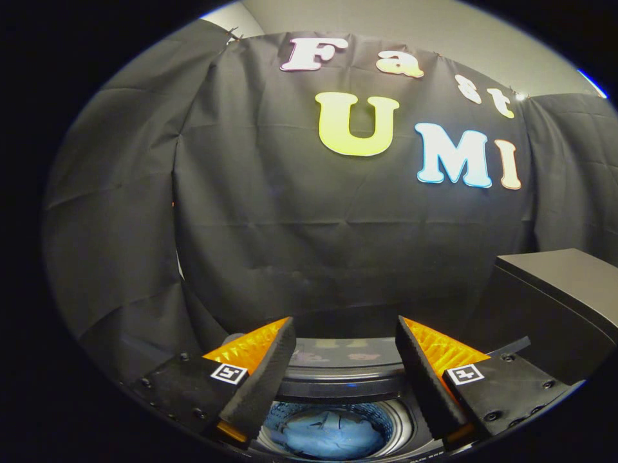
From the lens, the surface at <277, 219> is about 700 mm away.
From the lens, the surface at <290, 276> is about 736 mm away.
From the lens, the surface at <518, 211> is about 655 mm away.
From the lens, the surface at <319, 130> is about 677 mm away.
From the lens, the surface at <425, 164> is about 678 mm away.
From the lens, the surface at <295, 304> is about 753 mm away.
